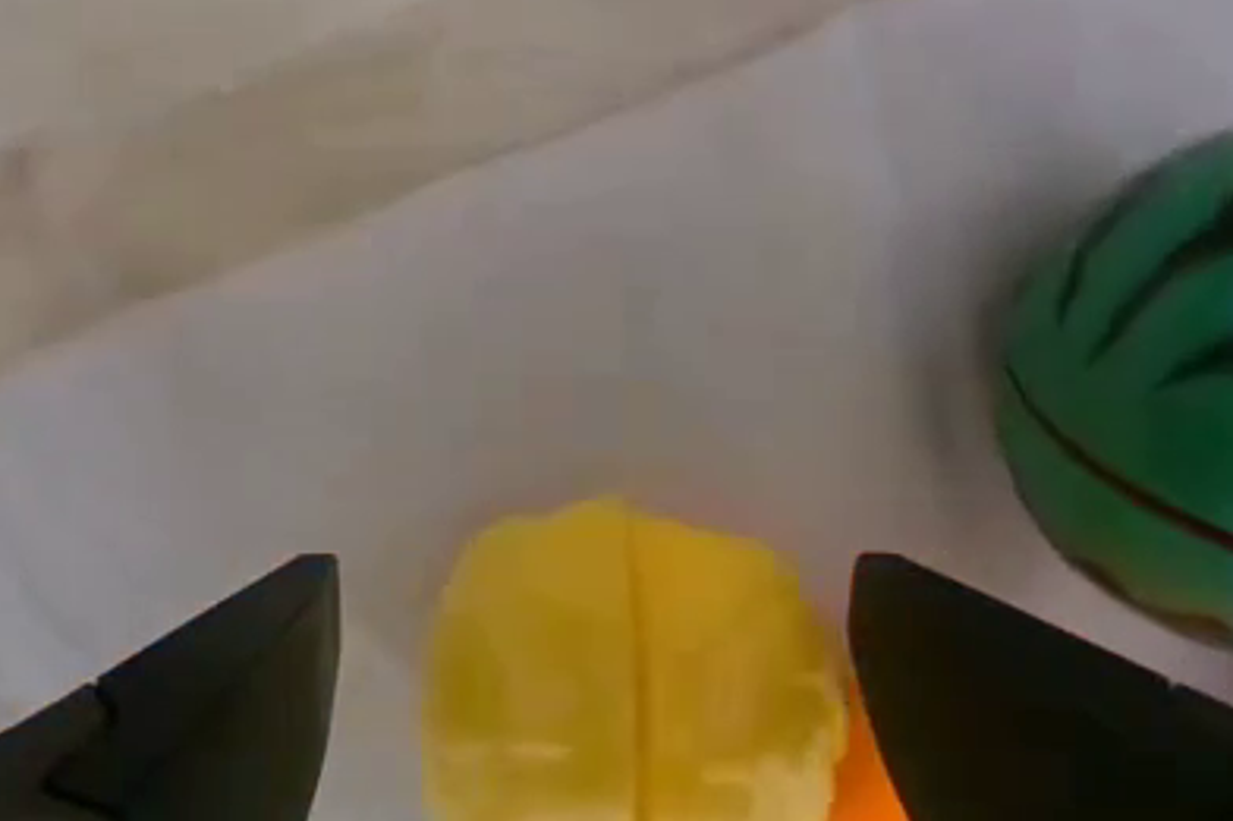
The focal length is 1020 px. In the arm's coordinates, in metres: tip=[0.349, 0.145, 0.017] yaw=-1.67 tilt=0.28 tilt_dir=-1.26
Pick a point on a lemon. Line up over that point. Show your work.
Lemon: at (636, 728)
Where the gripper would land: (609, 589)
Offset right in the image ≈ 0.000 m
Offset up in the image ≈ -0.012 m
Image right, in the arm's axes = (cos(yaw), sin(yaw)) = (cos(-1.67), sin(-1.67)) = (-0.099, -0.995)
Image up, in the arm's axes = (-sin(yaw), cos(yaw)) = (0.995, -0.099)
Move = offset right × image right + offset up × image up = 0.000 × (-0.099, -0.995) + (-0.012) × (0.995, -0.099) = (-0.012, 0.001) m
Target = tip + move = (0.349, 0.145) + (-0.012, 0.001) = (0.337, 0.146) m
Length of the move = √((-0.012)² + 0.001²) = 0.012 m
Lined up already (within 0.02 m)? 0.012 < 0.02, so yes
